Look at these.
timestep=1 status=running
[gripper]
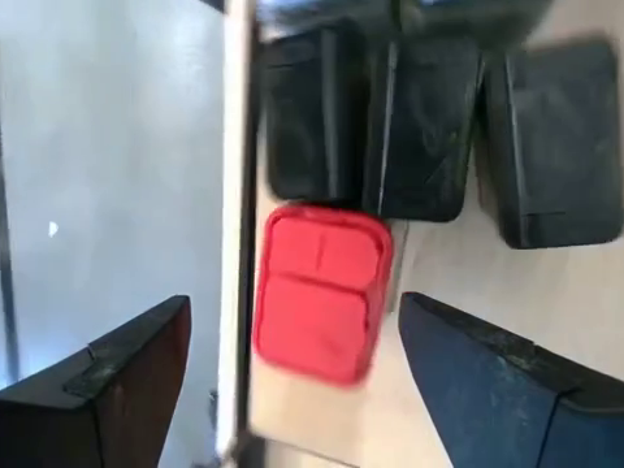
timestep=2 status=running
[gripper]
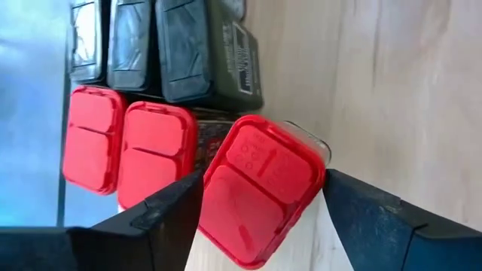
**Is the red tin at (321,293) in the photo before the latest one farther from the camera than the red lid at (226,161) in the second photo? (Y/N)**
Y

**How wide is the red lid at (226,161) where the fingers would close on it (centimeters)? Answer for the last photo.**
4 centimeters

